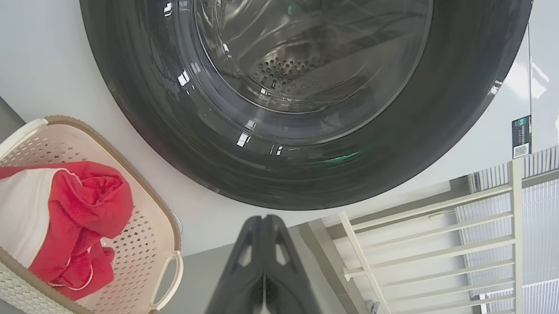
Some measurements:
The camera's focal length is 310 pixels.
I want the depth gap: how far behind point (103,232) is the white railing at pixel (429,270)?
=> The additional distance from the camera to the white railing at pixel (429,270), beyond point (103,232), is 156.5 centimeters.
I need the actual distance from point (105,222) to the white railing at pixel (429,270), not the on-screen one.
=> The white railing at pixel (429,270) lies at a distance from point (105,222) of about 208.7 centimeters.
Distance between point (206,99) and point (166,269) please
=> The segment joining point (206,99) and point (166,269) has a length of 32.7 centimeters.
